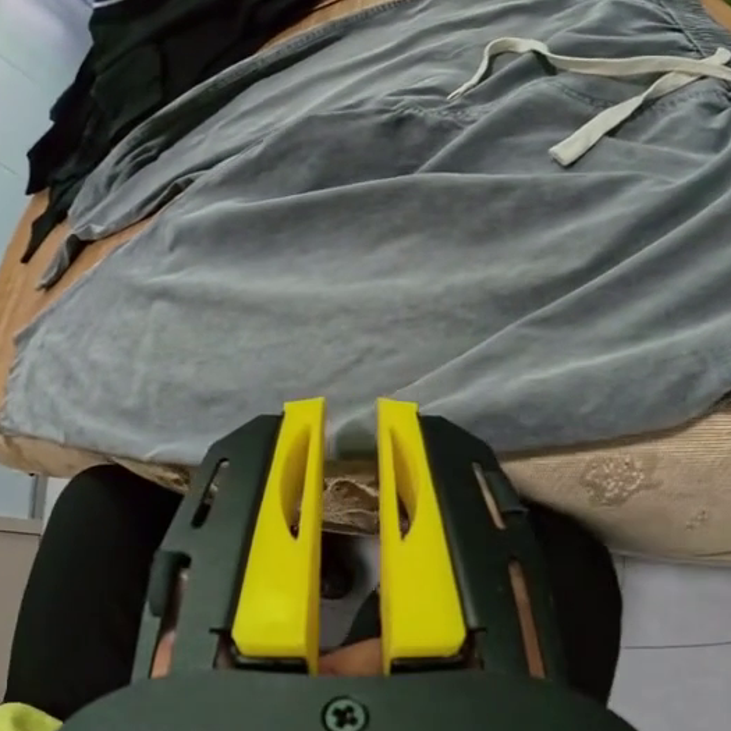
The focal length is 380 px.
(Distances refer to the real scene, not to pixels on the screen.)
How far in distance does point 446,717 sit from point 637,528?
17.4 centimetres

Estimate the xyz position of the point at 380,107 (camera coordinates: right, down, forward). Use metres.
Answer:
(0.012, -0.182, 0.242)

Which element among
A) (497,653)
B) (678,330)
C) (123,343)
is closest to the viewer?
(497,653)

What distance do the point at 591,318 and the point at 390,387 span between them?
3.91 inches

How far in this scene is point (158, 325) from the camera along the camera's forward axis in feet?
0.968

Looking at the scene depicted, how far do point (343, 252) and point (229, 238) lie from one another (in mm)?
111

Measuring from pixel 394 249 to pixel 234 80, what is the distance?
1.331ft

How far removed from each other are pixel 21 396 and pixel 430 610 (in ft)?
2.025

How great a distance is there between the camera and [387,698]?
0.133ft

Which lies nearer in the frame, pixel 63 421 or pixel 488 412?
pixel 488 412

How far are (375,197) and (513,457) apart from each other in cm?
16.9

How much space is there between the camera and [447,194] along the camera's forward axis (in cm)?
20.7

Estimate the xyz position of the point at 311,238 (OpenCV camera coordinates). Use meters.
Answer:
(-0.035, -0.085, 0.250)

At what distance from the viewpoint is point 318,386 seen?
0.206 meters

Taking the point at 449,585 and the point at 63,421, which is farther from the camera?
the point at 63,421

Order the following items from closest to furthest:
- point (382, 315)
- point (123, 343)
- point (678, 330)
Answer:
1. point (678, 330)
2. point (382, 315)
3. point (123, 343)

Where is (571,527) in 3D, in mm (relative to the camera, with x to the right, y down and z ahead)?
(107, 79, 169)

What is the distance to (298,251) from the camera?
25.3cm

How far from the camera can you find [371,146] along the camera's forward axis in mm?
244

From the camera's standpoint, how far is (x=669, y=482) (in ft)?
0.442

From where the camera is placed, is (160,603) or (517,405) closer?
(160,603)

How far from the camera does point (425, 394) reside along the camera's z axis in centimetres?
17.7

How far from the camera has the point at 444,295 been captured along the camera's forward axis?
19.3 centimetres
